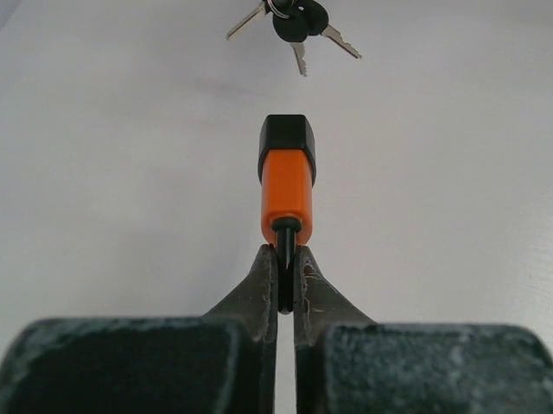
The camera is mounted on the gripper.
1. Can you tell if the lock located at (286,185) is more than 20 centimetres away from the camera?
no
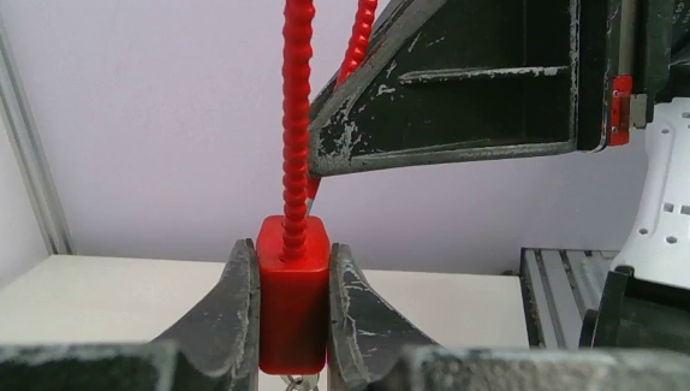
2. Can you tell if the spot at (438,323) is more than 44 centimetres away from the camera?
yes
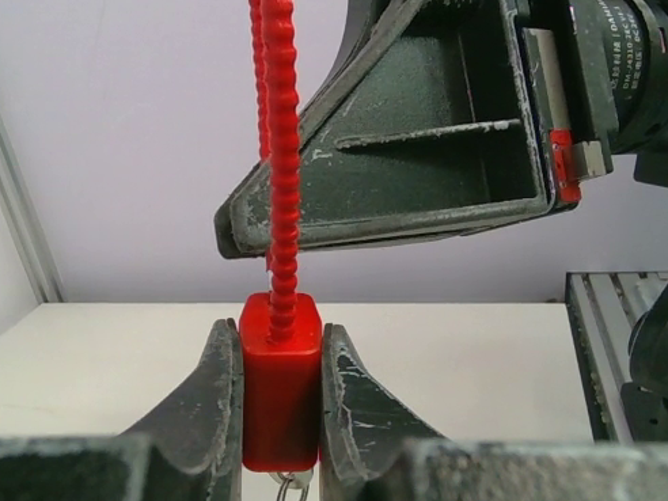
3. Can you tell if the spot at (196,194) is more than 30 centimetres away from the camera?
yes
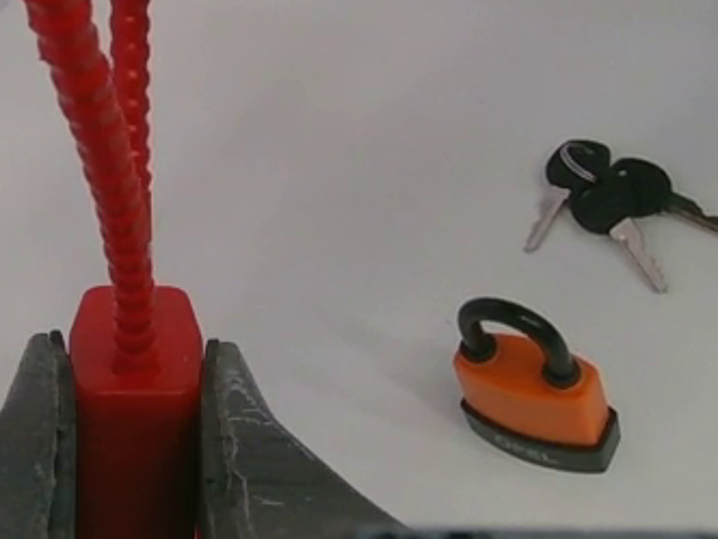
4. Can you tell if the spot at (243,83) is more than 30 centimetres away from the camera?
yes
